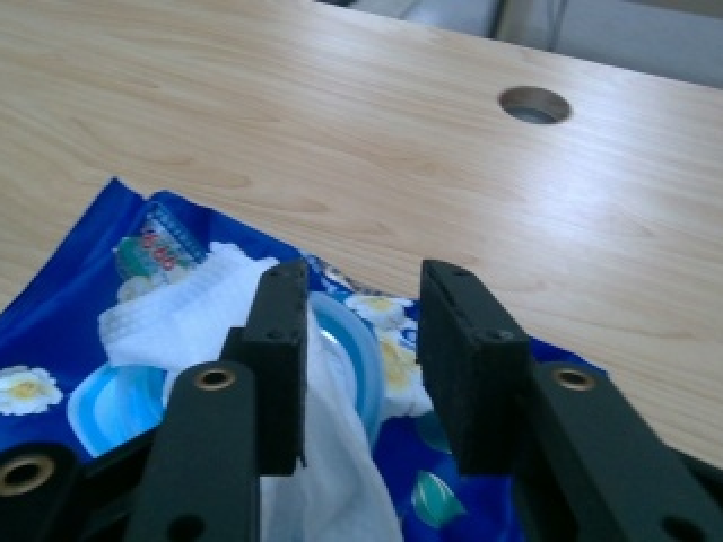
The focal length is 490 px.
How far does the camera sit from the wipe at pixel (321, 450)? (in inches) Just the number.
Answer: 4.2
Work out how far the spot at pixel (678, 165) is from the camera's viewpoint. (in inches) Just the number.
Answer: 12.4
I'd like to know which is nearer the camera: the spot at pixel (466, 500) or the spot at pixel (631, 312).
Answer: spot at pixel (466, 500)
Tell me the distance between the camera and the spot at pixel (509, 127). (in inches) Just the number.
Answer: 13.1
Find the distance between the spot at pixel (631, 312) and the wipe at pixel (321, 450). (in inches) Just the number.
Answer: 7.5
